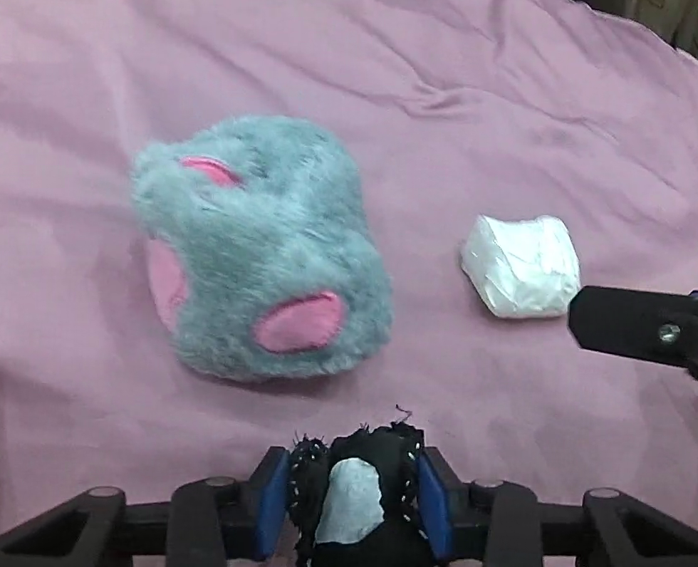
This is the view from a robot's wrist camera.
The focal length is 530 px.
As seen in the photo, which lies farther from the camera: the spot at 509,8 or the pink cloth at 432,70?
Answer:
The spot at 509,8 is deeper.
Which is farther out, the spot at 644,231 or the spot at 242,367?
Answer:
The spot at 644,231 sits farther back.
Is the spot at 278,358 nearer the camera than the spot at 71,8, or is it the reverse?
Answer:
The spot at 278,358 is the nearer one.
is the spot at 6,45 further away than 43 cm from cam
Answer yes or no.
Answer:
No.
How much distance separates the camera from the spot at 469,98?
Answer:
Around 28.0 cm.
